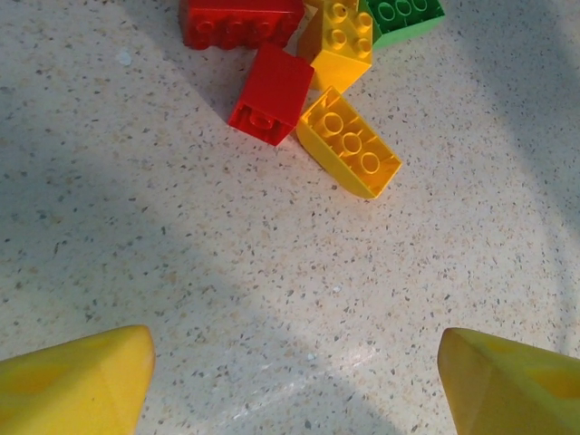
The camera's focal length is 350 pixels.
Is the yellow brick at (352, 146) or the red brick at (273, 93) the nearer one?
The red brick.

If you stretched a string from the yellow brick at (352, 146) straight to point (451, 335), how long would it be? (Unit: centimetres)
14 cm.

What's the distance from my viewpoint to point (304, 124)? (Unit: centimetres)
19 cm.

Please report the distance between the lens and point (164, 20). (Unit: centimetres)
20 cm.

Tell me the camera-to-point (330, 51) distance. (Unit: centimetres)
19 cm.

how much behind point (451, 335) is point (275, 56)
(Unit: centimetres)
10 cm.

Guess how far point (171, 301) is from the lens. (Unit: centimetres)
18 cm.

